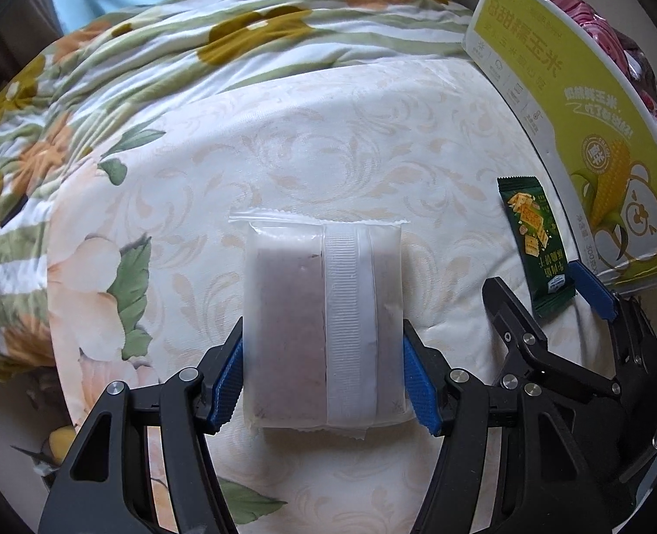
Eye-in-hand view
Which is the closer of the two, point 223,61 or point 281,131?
Point 281,131.
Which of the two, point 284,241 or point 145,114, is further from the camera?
Point 145,114.
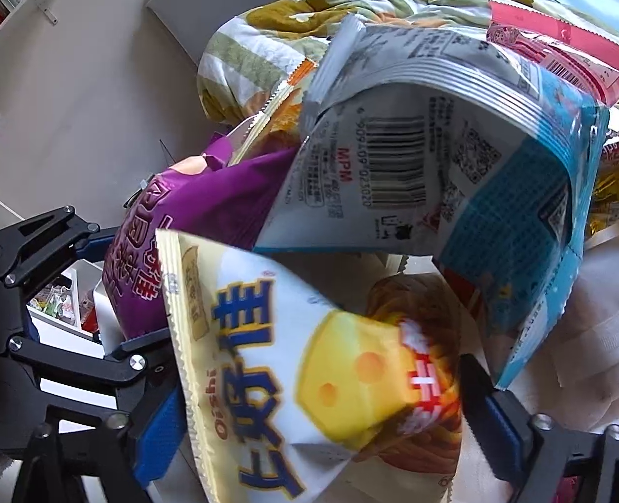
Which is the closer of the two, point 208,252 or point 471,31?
Point 208,252.
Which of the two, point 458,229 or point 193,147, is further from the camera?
Point 193,147.
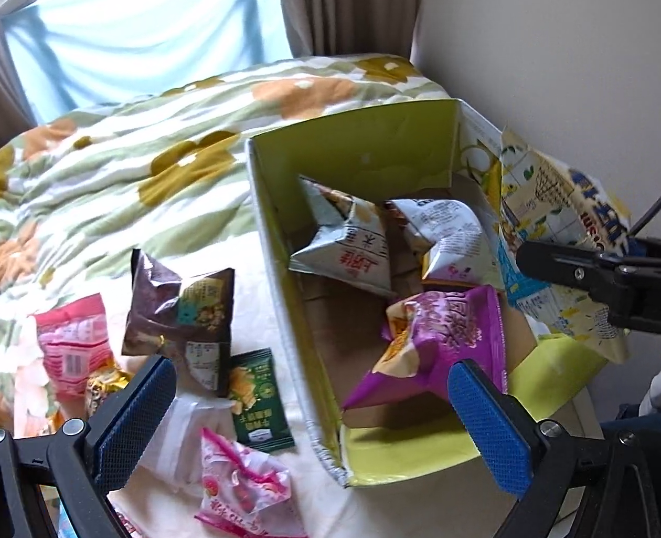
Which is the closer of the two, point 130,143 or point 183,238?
Point 183,238.
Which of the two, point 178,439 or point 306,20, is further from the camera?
Point 306,20.
